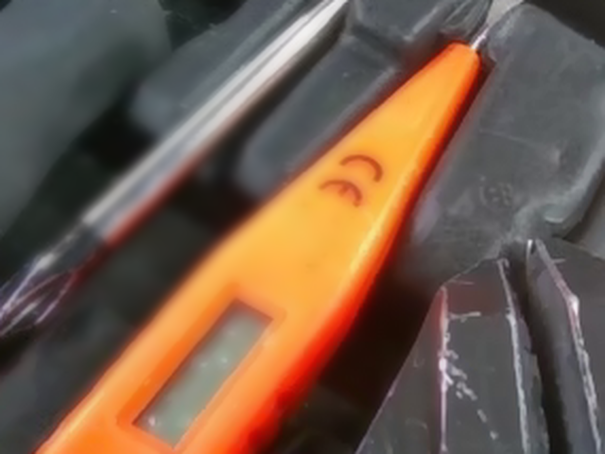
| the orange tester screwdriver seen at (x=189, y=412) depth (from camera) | 85 mm |
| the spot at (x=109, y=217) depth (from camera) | 101 mm |
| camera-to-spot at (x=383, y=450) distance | 64 mm |
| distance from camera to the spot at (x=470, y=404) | 64 mm |
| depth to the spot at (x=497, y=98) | 109 mm |
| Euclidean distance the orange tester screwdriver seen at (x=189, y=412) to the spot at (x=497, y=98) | 56 mm |
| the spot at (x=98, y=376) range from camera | 91 mm |
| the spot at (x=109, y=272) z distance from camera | 101 mm |
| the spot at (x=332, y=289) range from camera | 93 mm |
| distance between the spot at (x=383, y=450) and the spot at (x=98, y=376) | 38 mm |
